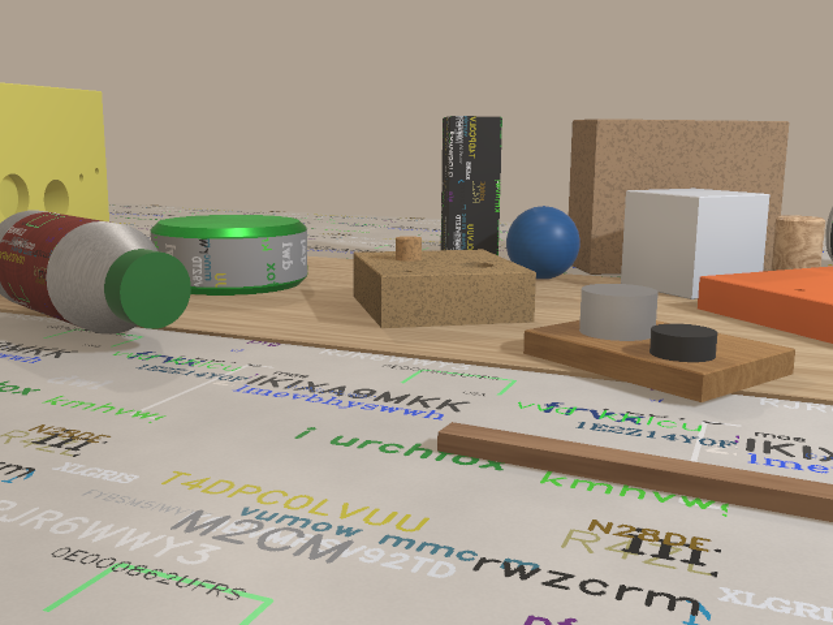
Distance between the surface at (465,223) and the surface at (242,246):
14.6 cm
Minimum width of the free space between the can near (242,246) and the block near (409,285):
3.8 cm
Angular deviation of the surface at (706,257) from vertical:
0°
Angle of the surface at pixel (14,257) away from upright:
16°
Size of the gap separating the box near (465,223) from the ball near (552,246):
1.1 cm
